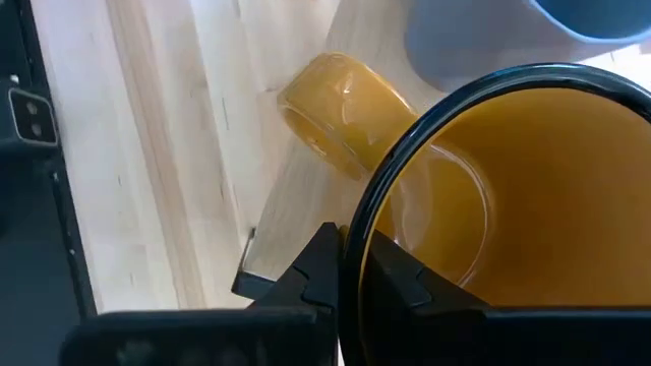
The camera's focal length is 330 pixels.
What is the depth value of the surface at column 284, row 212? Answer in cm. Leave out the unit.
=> 19.8
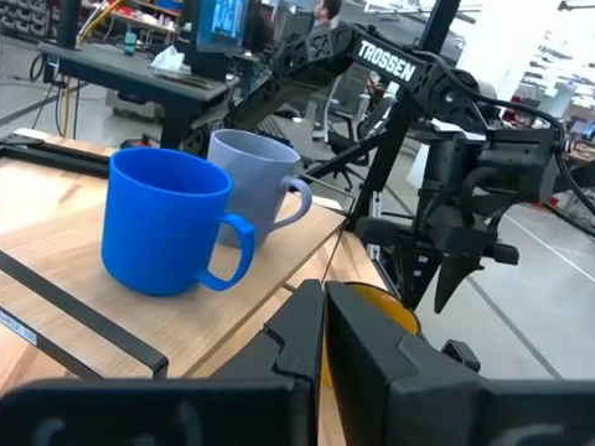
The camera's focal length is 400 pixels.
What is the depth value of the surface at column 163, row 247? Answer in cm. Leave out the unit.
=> 27.7
